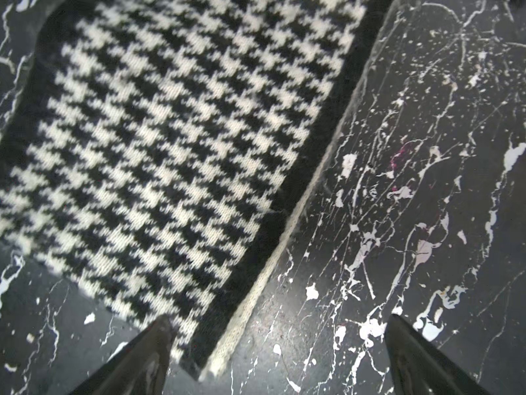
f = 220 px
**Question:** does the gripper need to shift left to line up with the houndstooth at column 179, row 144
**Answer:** Yep

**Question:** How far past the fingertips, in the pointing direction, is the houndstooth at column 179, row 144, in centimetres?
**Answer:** 10.6

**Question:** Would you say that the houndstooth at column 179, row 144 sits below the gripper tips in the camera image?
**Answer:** Nope

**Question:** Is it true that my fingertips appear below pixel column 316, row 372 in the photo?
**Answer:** Nope

